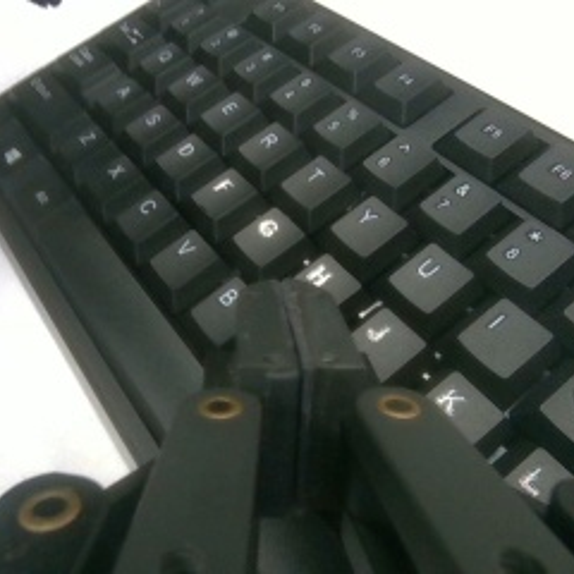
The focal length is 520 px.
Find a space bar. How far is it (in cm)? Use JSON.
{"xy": [151, 362], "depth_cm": 11.8}
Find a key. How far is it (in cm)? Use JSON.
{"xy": [388, 340], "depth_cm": 10.7}
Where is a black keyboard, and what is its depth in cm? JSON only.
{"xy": [235, 149], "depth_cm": 14.5}
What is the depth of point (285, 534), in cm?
8.2
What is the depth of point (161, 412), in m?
0.098
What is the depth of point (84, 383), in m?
0.138
